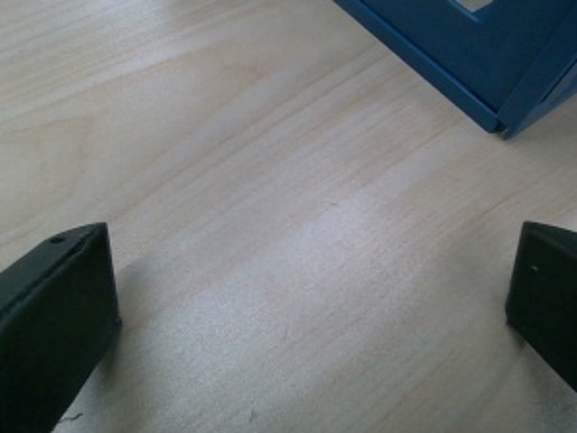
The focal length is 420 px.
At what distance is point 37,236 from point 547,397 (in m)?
0.13

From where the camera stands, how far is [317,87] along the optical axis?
13.5 centimetres

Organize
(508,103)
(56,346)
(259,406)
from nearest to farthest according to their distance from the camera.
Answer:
1. (56,346)
2. (259,406)
3. (508,103)

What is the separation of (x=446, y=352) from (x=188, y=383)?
6.0 cm

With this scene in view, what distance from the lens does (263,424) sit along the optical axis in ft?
0.30

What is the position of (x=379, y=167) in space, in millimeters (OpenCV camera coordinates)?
(26, -14, 122)

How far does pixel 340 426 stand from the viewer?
0.302ft

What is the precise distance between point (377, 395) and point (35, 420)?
6.8cm

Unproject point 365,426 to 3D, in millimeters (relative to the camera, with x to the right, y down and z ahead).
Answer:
(17, 46, 92)

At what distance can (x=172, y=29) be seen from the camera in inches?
5.71

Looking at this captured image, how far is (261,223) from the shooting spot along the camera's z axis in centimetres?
11.3

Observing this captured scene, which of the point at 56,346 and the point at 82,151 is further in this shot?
the point at 82,151

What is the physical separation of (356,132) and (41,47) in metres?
0.11

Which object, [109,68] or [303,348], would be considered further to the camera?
[109,68]

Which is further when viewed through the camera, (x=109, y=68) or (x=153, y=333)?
(x=109, y=68)

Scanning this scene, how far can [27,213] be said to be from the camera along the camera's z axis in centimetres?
11.1

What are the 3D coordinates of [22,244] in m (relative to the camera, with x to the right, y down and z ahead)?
(-0.071, 0.007, 0.107)

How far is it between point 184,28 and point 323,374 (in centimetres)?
12.3

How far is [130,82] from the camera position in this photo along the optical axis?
13.4 centimetres

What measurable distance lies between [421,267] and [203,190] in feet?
0.20

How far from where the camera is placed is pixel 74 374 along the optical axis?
0.07 m

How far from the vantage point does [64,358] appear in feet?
0.22

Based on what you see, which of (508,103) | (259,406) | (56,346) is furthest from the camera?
(508,103)
